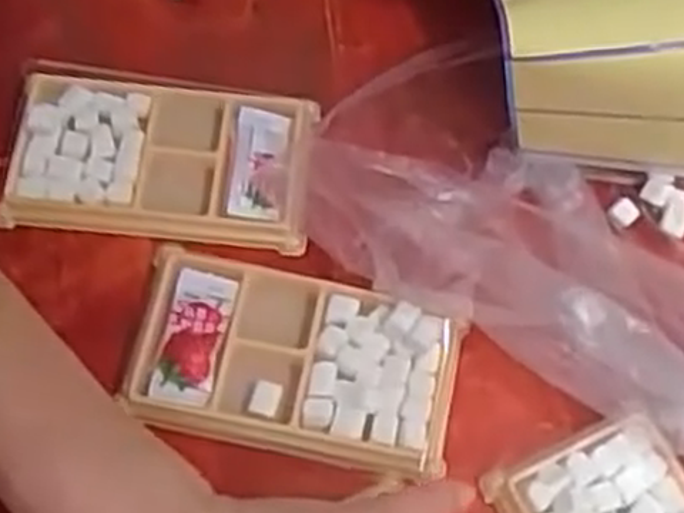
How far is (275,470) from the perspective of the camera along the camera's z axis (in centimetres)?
45.0

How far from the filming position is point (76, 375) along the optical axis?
39.7 cm

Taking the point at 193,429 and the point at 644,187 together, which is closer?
the point at 193,429

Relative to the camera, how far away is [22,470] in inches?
14.31

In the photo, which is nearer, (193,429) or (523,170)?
(193,429)

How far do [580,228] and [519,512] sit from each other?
0.415 ft

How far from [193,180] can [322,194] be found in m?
0.06

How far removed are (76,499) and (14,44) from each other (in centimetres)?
25.6

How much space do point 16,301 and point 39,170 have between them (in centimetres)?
10.1

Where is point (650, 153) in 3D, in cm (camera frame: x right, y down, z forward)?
(13.9, -4.7, 48.0)

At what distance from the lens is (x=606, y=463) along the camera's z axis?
445mm

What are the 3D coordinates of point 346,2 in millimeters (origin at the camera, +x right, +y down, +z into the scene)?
(3, -132, 551)

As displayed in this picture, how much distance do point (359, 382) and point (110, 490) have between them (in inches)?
4.85

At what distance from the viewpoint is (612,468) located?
44.4 cm

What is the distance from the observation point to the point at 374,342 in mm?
462

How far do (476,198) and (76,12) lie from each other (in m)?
0.23

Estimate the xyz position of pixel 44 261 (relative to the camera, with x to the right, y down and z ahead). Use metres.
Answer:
(-0.134, 0.002, 0.486)

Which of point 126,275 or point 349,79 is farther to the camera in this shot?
point 349,79

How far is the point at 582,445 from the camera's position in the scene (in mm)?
448

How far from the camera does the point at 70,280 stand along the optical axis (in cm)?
48.2

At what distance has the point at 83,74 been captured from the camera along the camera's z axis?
1.661 feet
